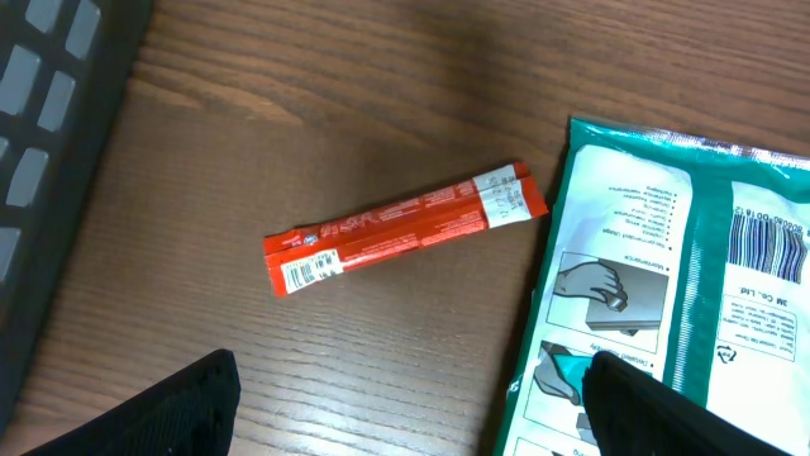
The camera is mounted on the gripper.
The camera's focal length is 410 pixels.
1. Once the photo is flipped top to bottom, which side of the frame holds the packet near (673, 289), left or right?
right
2. Is the statement 'the packet near (673, 289) is to the left of the gripper, as the camera sees it' true or false?
false
